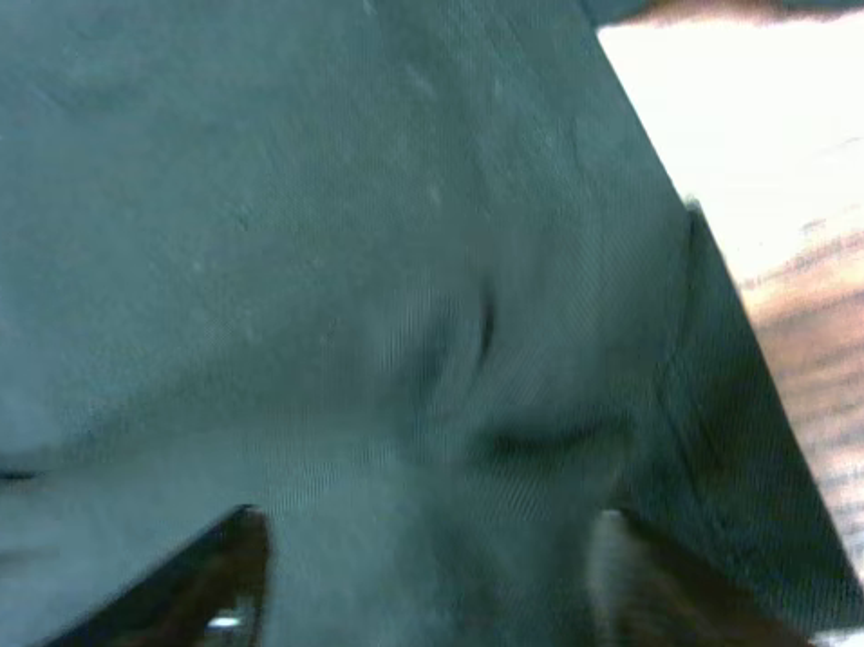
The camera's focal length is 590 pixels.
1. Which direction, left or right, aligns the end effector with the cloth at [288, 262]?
Left
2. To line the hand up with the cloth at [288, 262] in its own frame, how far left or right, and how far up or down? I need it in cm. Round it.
4 centimetres left / 2 centimetres up
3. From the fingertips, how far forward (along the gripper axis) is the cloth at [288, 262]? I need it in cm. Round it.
Roughly 8 centimetres
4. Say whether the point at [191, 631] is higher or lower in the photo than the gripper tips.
Lower
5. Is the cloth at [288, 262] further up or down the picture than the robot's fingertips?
Up
